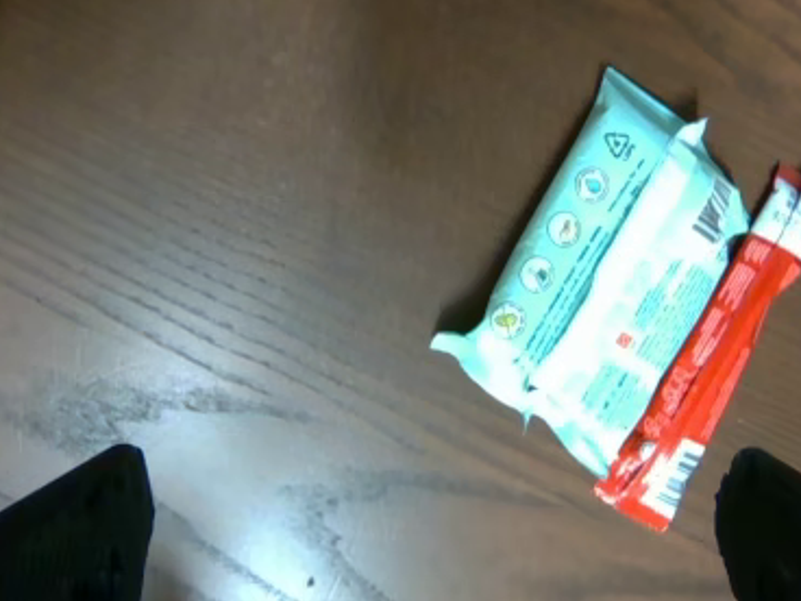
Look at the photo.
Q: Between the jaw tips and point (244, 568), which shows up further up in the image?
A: The jaw tips are further up in the image.
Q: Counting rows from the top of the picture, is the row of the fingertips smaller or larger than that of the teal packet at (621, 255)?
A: The row number is larger for the fingertips.
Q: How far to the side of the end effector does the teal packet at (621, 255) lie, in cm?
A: Looks like 6.9 centimetres right.
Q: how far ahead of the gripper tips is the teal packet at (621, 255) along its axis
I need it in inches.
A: 6.1 inches or so.
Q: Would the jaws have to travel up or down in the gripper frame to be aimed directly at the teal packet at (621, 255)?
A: The gripper should go down.
